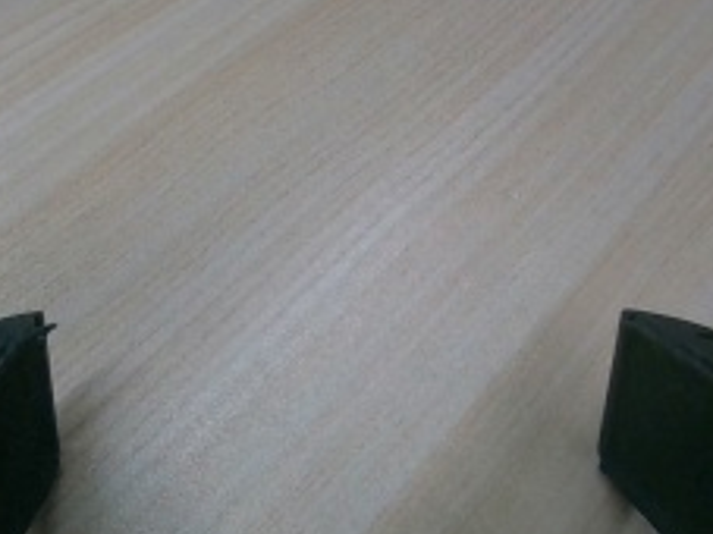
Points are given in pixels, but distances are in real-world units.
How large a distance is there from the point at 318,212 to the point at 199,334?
3.2 centimetres

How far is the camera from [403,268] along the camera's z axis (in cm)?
12.1

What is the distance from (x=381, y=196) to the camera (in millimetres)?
129

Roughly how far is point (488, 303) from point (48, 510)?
3.06 inches

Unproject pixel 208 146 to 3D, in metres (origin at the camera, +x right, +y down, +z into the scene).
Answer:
(-0.029, -0.023, 0.131)

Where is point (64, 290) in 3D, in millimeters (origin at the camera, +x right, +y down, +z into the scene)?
(-50, 4, 112)

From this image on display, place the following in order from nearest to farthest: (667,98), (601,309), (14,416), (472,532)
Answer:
1. (14,416)
2. (472,532)
3. (601,309)
4. (667,98)

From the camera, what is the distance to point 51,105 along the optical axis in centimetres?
13.3

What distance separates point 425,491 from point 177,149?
7.7 centimetres

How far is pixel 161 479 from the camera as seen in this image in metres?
0.098

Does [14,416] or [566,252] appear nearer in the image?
[14,416]

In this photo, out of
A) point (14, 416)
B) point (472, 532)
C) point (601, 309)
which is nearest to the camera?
point (14, 416)

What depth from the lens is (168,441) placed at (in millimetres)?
101

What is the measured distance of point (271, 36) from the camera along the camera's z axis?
0.488 feet

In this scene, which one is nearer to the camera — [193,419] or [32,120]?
[193,419]

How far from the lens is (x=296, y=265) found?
0.120 metres

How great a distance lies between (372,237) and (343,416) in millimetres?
34

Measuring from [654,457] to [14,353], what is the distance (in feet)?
0.247

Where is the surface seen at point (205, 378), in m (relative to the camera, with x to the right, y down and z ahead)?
(-0.024, 0.018, 0.107)

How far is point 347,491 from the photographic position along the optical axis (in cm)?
10.0

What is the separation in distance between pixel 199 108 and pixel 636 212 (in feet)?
0.281

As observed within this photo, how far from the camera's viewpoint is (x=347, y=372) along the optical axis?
0.361ft

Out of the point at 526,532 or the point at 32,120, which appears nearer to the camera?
the point at 526,532
